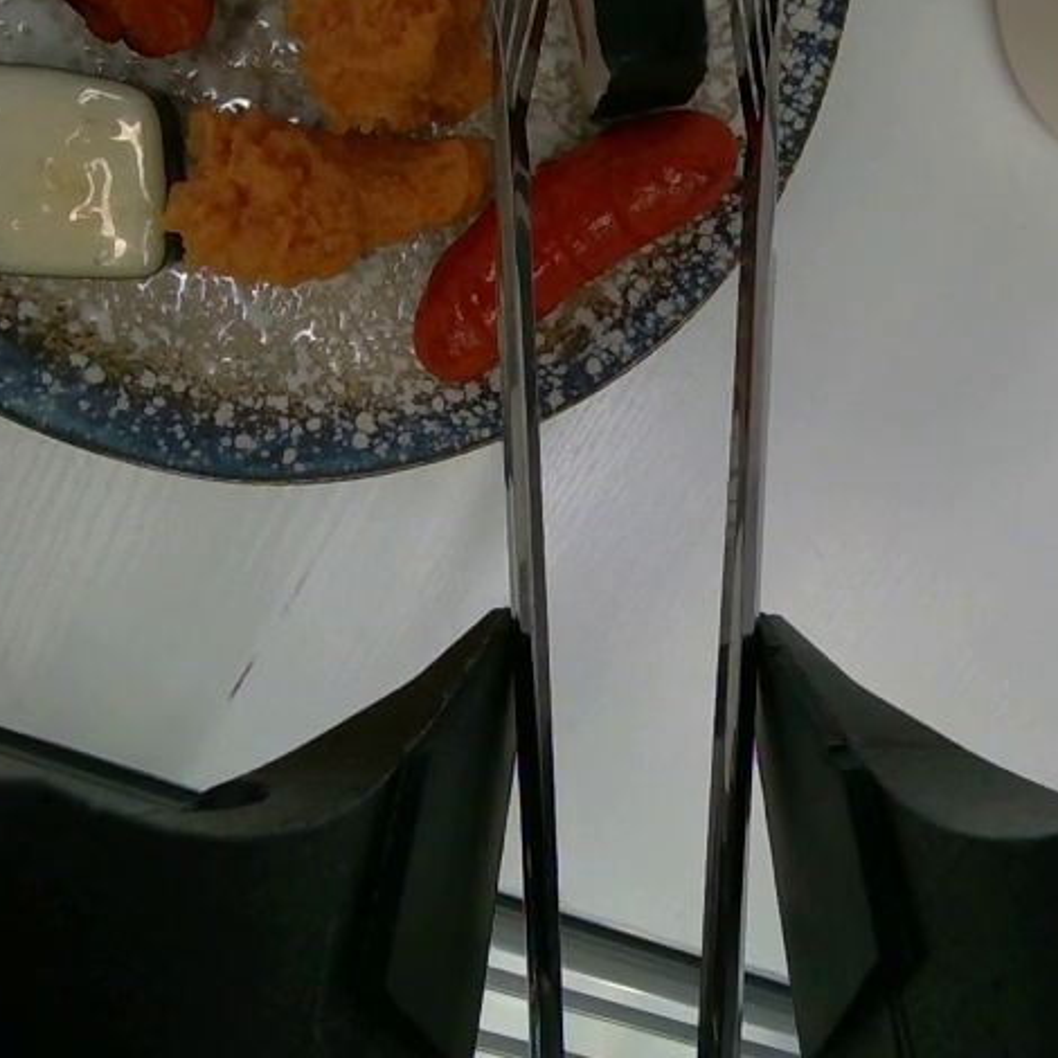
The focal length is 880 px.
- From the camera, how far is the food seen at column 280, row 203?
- About 185 millimetres
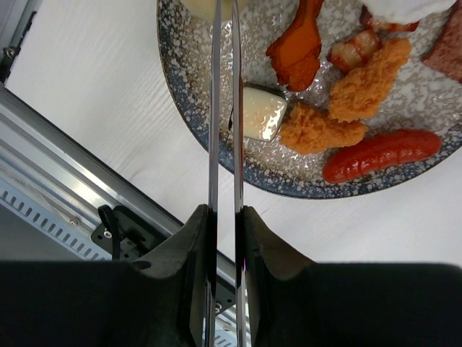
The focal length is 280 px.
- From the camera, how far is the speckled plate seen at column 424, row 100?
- About 232 millimetres
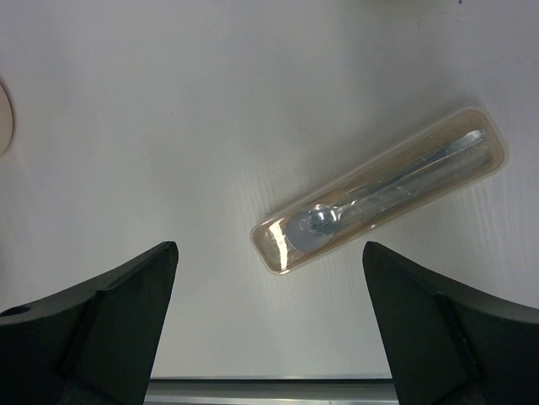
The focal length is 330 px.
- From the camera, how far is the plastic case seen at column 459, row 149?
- About 232 millimetres
